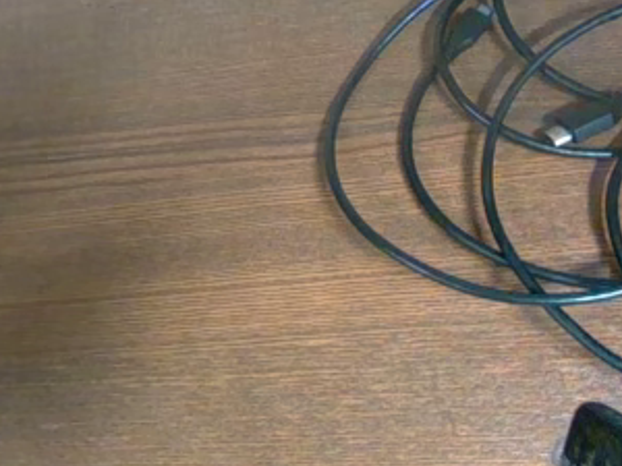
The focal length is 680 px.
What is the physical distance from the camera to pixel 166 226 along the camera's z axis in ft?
1.193

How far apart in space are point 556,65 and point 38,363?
322 mm

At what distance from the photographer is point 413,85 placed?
0.385m

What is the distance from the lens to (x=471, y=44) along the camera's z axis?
0.391 metres

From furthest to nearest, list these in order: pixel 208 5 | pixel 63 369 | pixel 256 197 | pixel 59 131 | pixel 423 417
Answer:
1. pixel 208 5
2. pixel 59 131
3. pixel 256 197
4. pixel 63 369
5. pixel 423 417

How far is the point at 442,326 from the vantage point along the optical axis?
0.331 meters

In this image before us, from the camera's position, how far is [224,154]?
0.378 meters

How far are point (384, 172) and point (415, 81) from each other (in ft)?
0.200

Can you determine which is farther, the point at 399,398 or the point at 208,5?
the point at 208,5

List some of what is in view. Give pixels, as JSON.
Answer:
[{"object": "cables", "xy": [620, 106]}]

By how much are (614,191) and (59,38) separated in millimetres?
342

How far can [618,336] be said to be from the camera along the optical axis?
12.70 inches

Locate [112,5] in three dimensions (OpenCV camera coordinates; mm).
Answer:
(-133, -153, 432)

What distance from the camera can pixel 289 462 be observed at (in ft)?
1.023

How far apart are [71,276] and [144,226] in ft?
0.156

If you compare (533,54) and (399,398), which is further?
(533,54)

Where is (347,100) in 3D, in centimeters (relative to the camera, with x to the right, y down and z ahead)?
(2.0, -7.6, 38.5)

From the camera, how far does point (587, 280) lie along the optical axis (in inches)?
13.10
